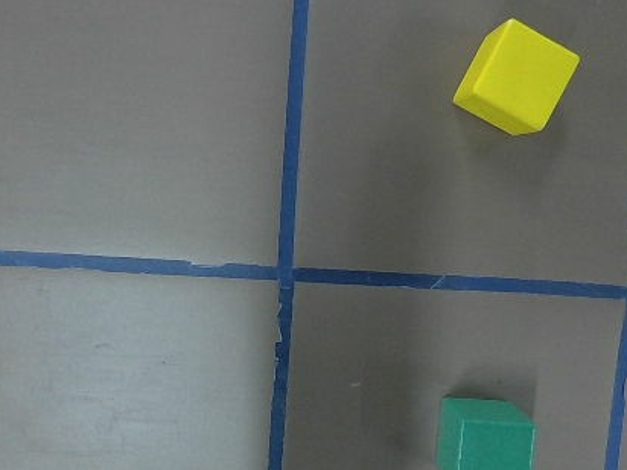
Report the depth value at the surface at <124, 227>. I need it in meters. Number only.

0.458

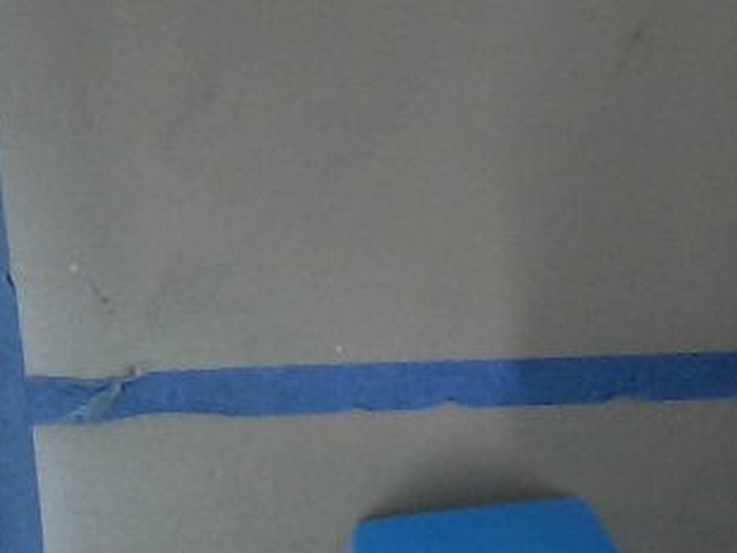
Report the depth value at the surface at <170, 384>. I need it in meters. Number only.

0.217

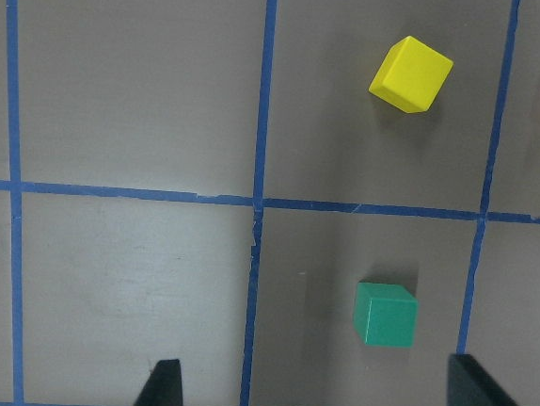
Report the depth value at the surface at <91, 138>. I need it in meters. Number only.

0.429

